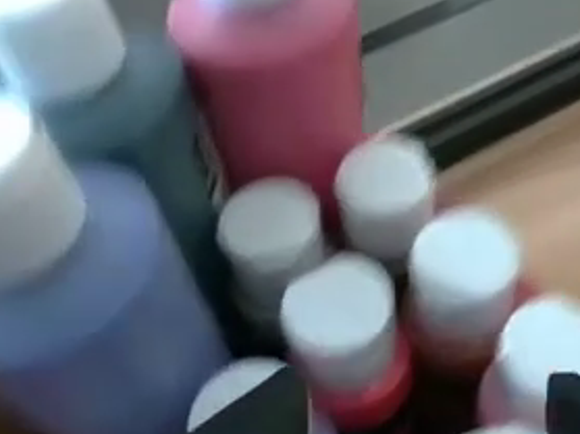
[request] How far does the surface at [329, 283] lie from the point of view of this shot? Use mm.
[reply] 166 millimetres
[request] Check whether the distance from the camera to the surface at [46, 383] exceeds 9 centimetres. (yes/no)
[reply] yes
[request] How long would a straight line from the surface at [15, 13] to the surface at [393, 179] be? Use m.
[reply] 0.096 metres
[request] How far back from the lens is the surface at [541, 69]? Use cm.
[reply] 32.9 centimetres
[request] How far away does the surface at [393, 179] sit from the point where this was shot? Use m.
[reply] 0.183 metres
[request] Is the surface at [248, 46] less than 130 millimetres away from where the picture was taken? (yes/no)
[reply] no
